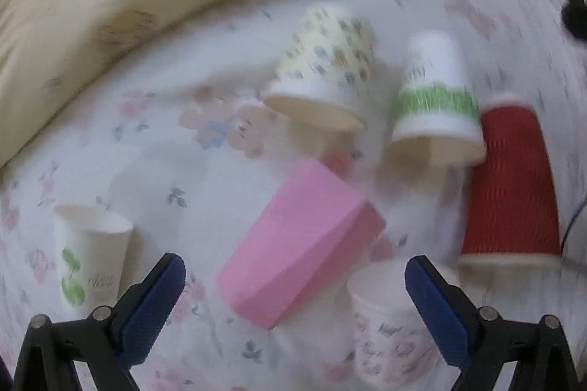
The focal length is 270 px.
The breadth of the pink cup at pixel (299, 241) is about 2.2 inches.
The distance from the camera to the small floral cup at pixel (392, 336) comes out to 4.7 inches.
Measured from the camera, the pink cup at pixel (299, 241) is 5.3 inches away.
